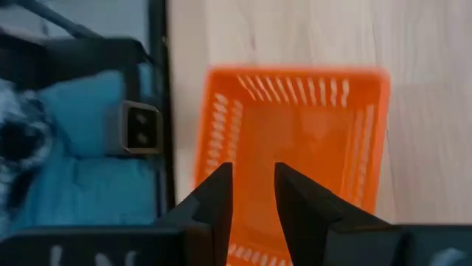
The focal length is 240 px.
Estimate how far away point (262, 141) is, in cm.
20.9
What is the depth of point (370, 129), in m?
0.144
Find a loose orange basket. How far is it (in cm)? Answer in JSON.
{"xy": [295, 125], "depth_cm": 19.8}
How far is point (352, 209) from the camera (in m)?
0.062
